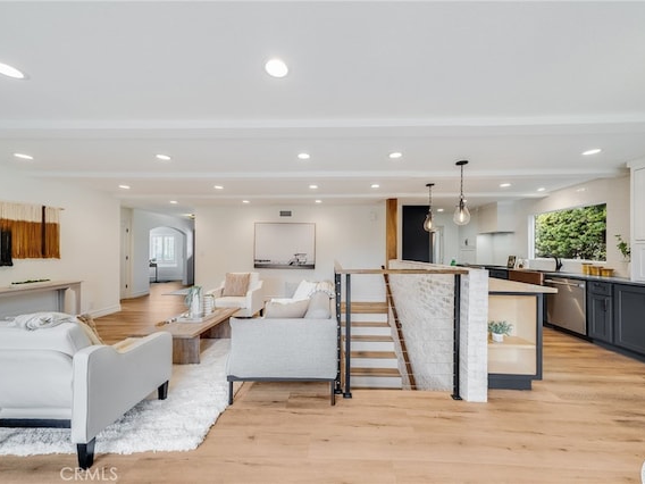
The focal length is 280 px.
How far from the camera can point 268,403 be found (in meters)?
2.48

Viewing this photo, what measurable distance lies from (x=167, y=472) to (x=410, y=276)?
3.54m

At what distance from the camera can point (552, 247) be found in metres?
5.65

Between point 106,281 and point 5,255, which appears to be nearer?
point 5,255

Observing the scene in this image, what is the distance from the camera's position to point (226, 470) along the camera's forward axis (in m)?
1.76

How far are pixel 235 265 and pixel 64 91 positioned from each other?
5.86 metres

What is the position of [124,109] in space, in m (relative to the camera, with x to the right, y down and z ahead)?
(-1.73, -1.16, 2.56)

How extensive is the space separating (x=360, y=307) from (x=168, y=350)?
3.51 metres

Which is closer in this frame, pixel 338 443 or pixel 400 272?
pixel 338 443

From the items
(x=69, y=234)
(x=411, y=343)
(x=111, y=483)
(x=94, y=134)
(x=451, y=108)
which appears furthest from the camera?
(x=69, y=234)

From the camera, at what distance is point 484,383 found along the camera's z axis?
2466 mm

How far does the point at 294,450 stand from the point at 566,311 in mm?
4872

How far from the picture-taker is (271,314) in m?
2.72

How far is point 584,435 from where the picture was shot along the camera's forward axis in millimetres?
2011

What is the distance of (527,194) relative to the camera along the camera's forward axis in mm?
5670

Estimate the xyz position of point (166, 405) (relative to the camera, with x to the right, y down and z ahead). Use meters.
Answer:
(-1.33, 1.40, 2.48)

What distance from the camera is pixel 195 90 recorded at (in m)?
2.21

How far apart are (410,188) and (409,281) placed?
1.91m

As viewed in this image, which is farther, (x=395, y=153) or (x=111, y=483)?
(x=395, y=153)

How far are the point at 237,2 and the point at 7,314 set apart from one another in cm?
549

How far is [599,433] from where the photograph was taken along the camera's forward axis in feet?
6.67

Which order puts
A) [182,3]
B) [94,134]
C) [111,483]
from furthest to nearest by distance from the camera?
1. [94,134]
2. [111,483]
3. [182,3]

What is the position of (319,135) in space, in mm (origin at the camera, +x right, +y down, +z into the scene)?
(-20, -1050, 2799)
